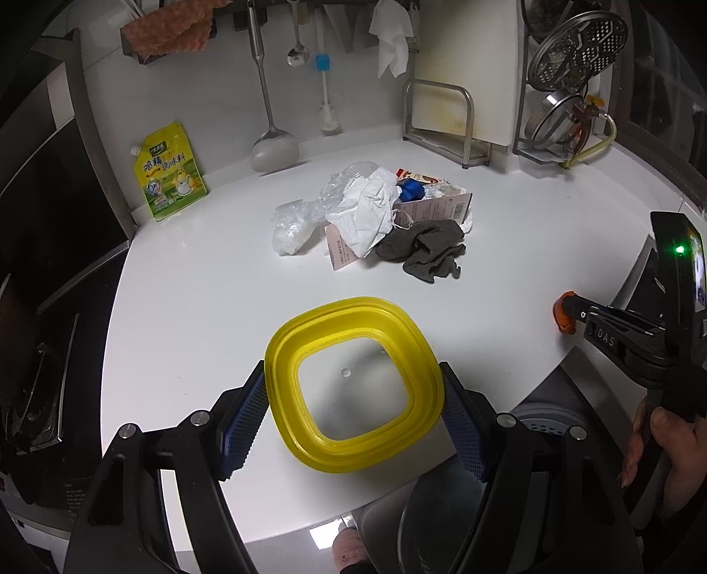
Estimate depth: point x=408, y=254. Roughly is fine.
~28 cm
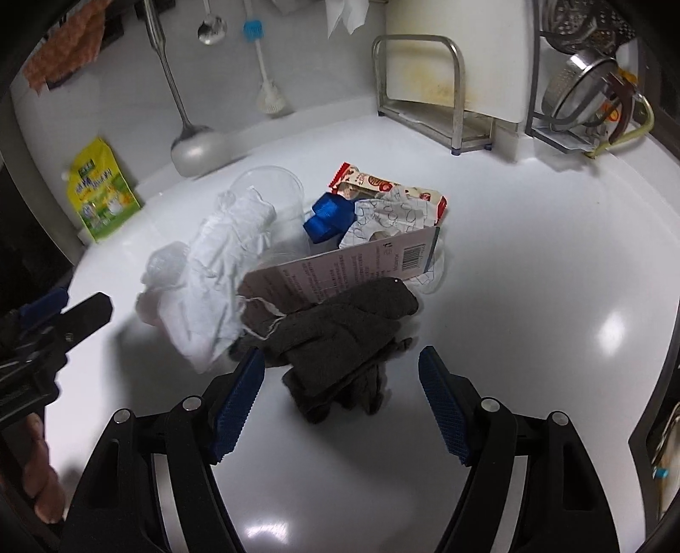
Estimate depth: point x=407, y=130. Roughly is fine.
~36 cm
